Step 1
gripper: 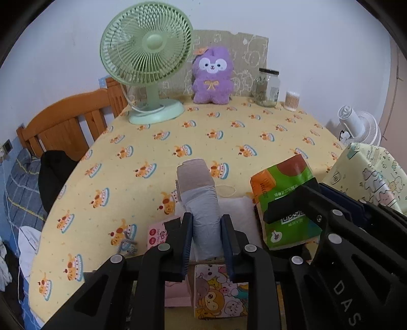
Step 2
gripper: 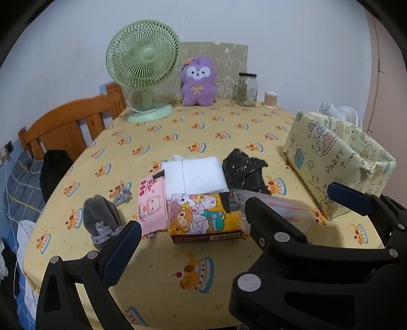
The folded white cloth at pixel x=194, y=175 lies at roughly 21 cm from the camera.
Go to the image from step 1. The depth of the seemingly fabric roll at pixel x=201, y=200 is 13 cm.
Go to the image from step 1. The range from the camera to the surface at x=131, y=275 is 6 cm.
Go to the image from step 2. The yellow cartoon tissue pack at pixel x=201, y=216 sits 15 cm from the camera.
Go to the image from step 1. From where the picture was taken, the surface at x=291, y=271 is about 6 cm away.
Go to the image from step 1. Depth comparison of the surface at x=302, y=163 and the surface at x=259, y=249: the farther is the surface at x=302, y=163.
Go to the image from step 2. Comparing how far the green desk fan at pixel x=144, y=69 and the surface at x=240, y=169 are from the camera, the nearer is the surface at x=240, y=169.
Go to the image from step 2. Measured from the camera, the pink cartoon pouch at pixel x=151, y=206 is 17 cm away.
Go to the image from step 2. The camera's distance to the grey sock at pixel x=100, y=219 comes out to 12 cm.
